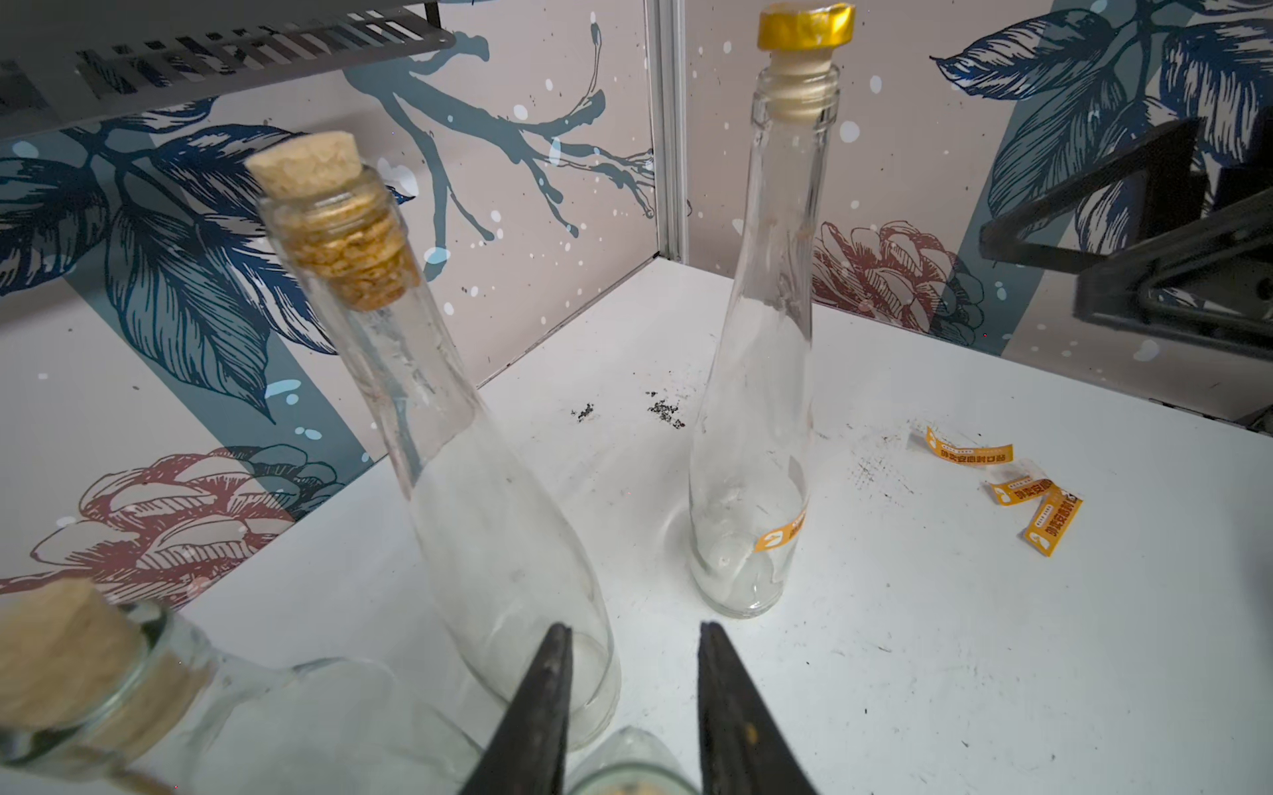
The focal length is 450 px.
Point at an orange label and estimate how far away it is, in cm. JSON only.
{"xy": [974, 456], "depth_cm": 41.7}
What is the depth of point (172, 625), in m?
0.10
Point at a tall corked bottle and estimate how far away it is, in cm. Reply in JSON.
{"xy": [753, 428], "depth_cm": 22.6}
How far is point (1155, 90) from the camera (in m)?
0.38
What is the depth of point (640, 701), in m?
0.30
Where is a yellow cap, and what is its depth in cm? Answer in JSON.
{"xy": [797, 28], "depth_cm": 13.7}
